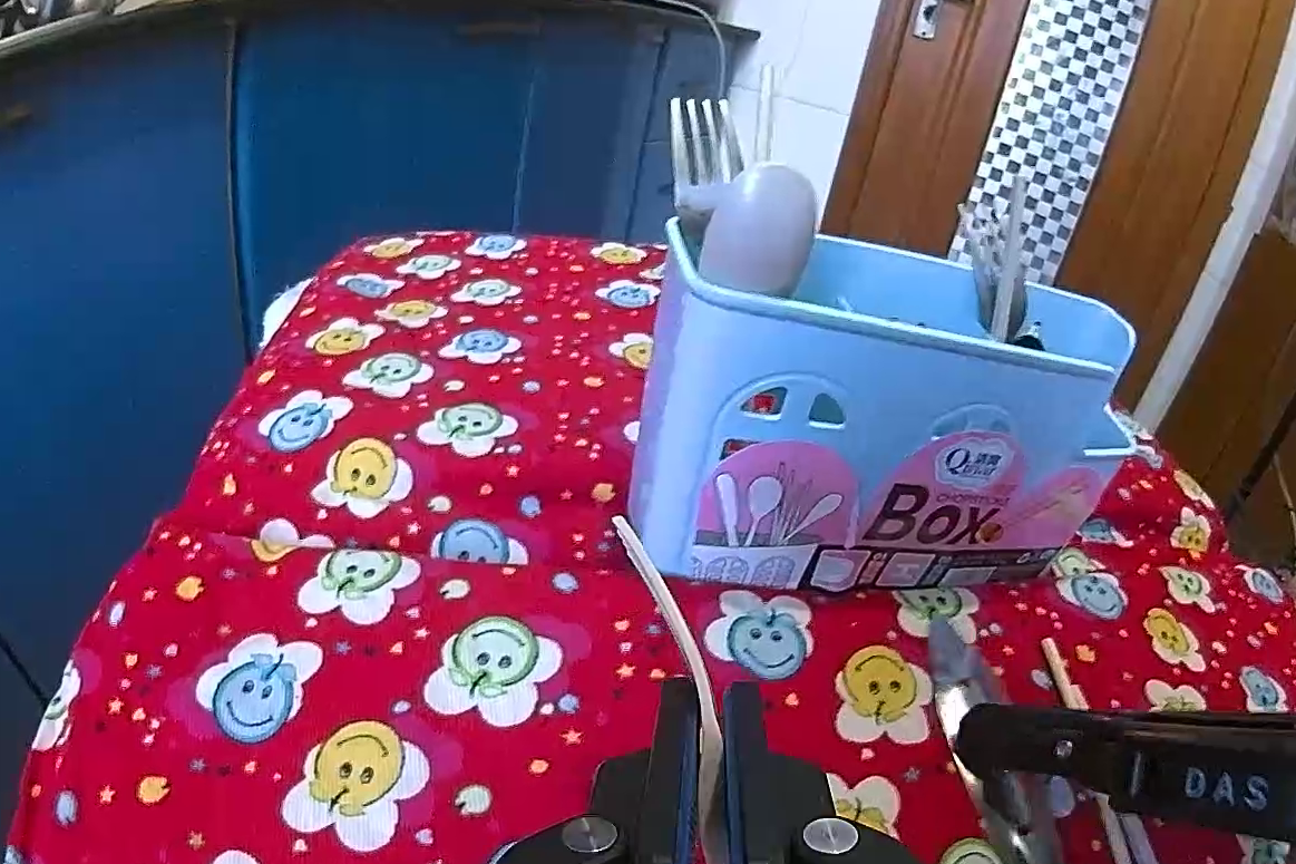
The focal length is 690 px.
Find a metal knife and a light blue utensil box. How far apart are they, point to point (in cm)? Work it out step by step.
Metal knife: at (956, 670), depth ≈ 22.1 cm
Light blue utensil box: at (876, 404), depth ≈ 19.4 cm
Offset in the image plane ≈ 9.2 cm
Depth offset = 22.1 − 19.4 = 2.7 cm
Distance = √(offset in the image plane² + depth offset²) = √(9.2² + 2.7²) = 9.6 cm
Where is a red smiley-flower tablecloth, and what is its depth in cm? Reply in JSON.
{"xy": [342, 649], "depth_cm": 18.2}
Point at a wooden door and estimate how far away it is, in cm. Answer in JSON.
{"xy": [1066, 36], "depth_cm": 104.8}
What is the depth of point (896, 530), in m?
0.232
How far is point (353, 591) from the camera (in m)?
0.198
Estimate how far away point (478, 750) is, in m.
0.169
